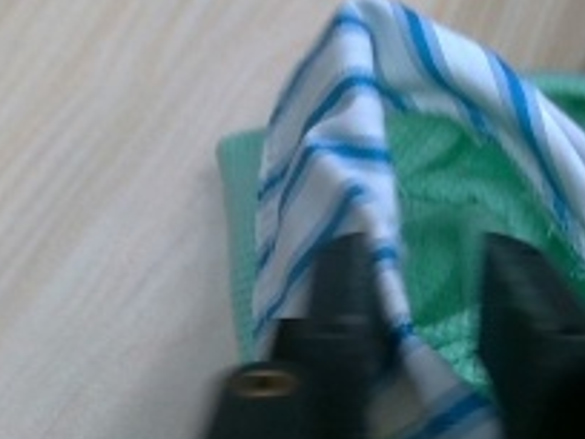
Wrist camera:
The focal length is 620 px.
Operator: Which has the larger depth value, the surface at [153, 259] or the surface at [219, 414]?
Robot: The surface at [153, 259].
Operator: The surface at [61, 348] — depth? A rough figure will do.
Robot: Approximately 7 in.
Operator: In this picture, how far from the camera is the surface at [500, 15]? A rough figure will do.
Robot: Approximately 8 in.
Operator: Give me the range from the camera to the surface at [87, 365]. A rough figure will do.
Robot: Approximately 6 in.
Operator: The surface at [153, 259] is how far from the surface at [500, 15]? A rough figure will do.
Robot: Approximately 6 in.
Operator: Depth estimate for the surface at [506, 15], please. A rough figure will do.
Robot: Approximately 8 in.
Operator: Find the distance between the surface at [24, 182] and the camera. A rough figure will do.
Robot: Approximately 7 in.
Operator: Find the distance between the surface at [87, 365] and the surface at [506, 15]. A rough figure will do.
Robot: Approximately 7 in.
